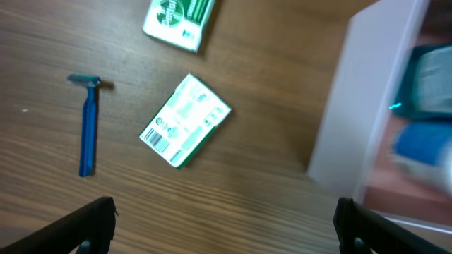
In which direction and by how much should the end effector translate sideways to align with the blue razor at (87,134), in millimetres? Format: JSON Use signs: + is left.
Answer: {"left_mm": 153}
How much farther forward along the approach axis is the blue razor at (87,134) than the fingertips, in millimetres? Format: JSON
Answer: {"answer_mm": 151}
